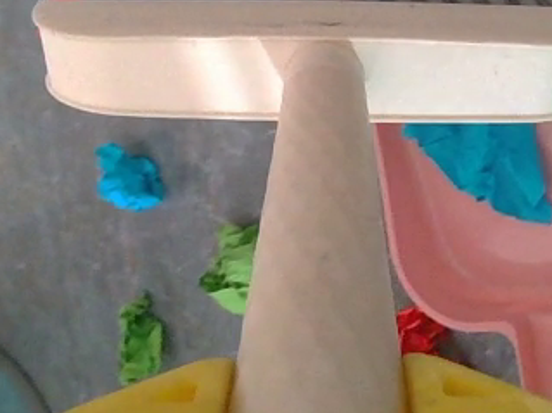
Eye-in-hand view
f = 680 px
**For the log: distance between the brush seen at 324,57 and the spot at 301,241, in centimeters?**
~6.8 centimeters

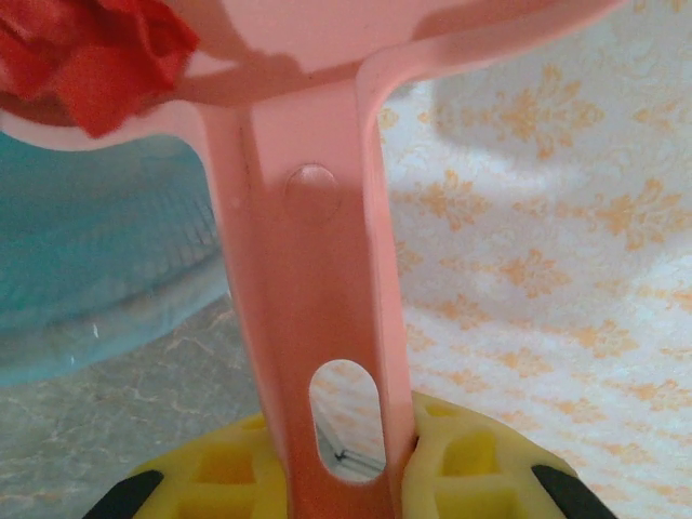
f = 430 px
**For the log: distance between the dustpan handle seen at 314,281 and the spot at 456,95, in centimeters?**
~23.3 centimeters

